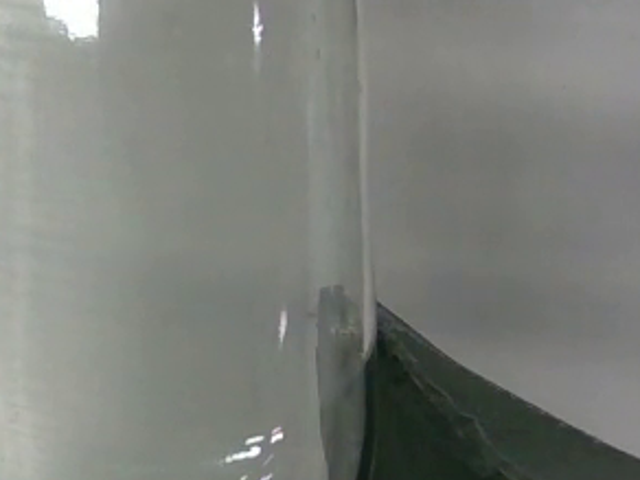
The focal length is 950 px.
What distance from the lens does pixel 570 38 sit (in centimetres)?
24.9

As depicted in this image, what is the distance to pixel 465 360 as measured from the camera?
0.24m

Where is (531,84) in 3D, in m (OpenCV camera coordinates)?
(0.051, -0.039, 0.246)

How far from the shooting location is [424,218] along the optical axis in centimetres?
23.9

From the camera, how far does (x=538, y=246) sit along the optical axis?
0.795 ft

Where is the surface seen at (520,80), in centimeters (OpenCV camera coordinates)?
(4.9, -4.0, 24.6)

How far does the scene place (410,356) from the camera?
0.374 feet

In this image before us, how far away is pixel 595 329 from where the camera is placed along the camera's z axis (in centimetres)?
24.2

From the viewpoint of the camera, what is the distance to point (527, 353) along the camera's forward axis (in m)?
0.24

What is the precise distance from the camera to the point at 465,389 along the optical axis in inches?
4.12

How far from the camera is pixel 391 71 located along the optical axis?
24.1cm

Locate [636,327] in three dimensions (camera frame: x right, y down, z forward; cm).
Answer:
(7.4, 2.1, 24.4)
